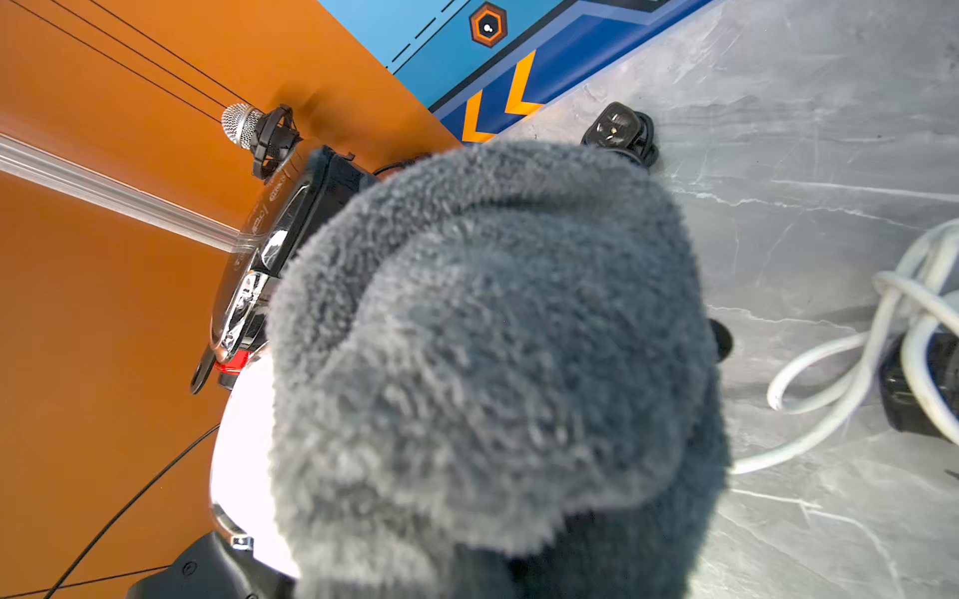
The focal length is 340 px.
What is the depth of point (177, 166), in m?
0.619
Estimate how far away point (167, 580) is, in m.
0.177
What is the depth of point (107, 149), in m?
0.586
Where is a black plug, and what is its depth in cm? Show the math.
Position in the image: (620, 126)
Edge pixels: (594, 121), (654, 143)
Apparent span = sqrt((654 - 594)**2 + (143 - 121)**2) = 64 px
Actual span ~ 6.0 cm
Distance = focal length * actual span / apparent span = 340 * 6.0 / 64 = 31.9 cm
